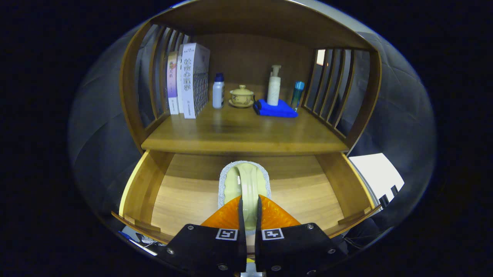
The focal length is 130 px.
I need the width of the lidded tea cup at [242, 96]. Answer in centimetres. 7.4 cm
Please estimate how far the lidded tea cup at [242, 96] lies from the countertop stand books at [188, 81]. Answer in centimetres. 18.0 cm
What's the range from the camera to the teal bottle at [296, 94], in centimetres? 41.0 cm
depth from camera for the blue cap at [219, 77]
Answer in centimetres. 32.6 cm
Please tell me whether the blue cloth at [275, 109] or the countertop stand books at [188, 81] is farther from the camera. the blue cloth
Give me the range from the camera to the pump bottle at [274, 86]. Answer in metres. 0.396 m
